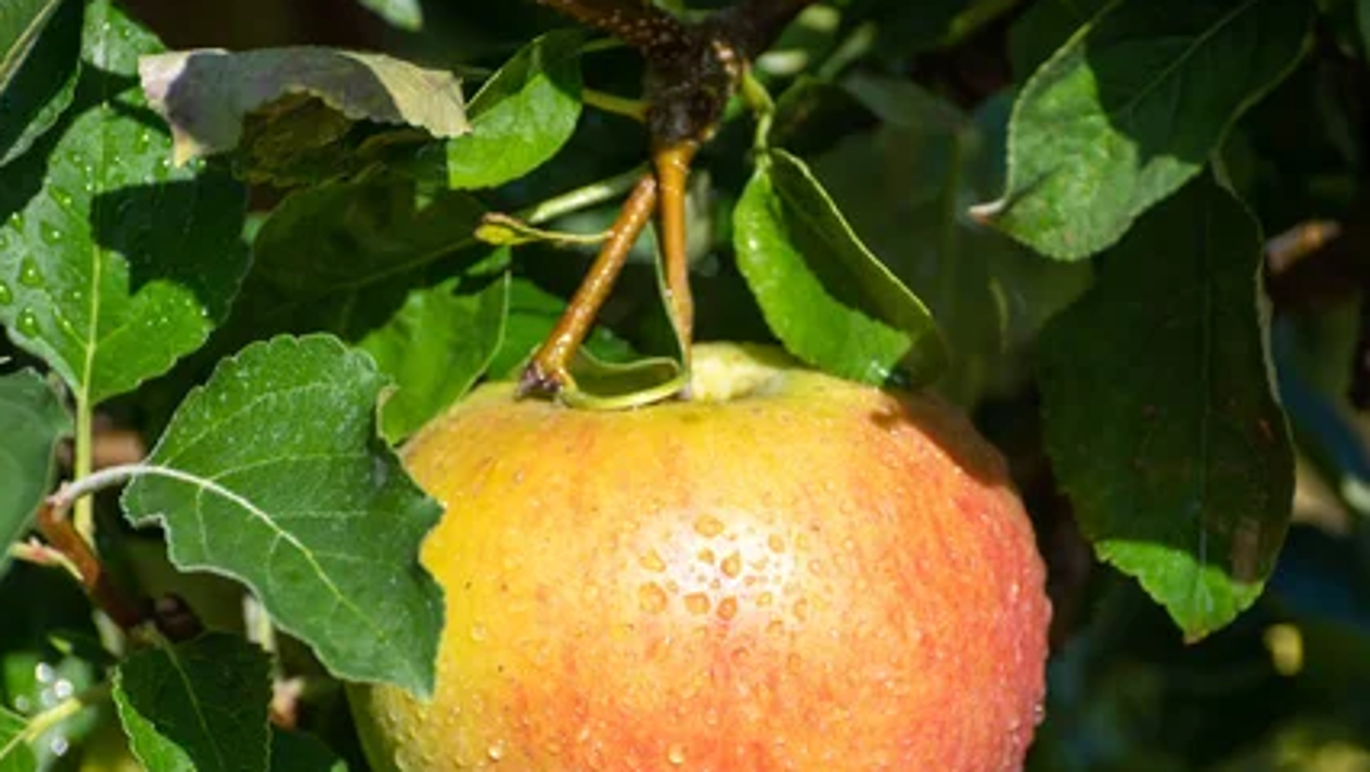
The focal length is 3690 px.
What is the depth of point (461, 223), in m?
0.442
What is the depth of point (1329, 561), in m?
0.583
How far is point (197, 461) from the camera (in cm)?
40.2
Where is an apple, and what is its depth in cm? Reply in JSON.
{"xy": [715, 680], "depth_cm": 40.4}
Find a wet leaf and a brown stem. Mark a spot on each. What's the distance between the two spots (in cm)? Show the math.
Wet leaf: at (1175, 413), depth ≈ 44.8 cm
Brown stem: at (590, 294), depth ≈ 42.8 cm
Gap in the image plane ≈ 7.2 cm
Depth gap = 44.8 - 42.8 = 2.0 cm
Distance = sqrt(gap in the image plane^2 + depth gap^2) = sqrt(7.2^2 + 2.0^2) = 7.5 cm
